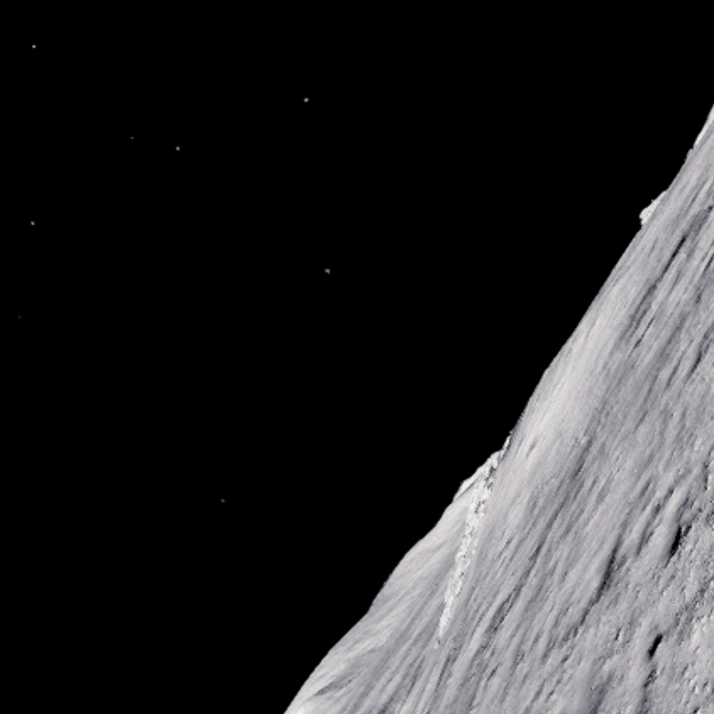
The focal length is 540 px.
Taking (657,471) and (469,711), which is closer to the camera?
(657,471)

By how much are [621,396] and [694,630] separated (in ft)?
31.3

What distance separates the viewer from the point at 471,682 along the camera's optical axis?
1404 cm

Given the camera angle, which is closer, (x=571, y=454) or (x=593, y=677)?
(x=593, y=677)

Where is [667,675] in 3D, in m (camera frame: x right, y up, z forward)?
(3.17, -3.23, 4.93)

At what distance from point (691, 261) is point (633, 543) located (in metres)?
9.60

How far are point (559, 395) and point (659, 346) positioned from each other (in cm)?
1040

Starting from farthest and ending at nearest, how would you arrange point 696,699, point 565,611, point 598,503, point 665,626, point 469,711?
point 469,711
point 598,503
point 565,611
point 665,626
point 696,699

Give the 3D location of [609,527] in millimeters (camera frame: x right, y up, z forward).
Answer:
(4614, -3076, 9070)

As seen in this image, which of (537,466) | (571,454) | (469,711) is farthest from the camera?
(537,466)

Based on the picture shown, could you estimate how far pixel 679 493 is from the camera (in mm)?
6857

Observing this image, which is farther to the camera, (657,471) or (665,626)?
(657,471)

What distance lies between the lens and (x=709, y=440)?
6744mm

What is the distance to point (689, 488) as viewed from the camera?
6.62m

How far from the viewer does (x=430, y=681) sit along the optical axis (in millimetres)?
21887

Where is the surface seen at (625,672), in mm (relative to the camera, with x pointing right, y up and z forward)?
(3207, -3743, 5830)

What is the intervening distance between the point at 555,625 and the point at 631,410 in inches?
207

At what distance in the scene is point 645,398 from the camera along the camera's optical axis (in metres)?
11.2

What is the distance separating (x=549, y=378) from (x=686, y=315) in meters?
14.3

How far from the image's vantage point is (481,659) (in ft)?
46.8

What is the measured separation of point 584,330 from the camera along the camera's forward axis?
23.7 metres

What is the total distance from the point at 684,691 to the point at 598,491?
6.96 m

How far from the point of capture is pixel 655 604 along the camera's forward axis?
233 inches
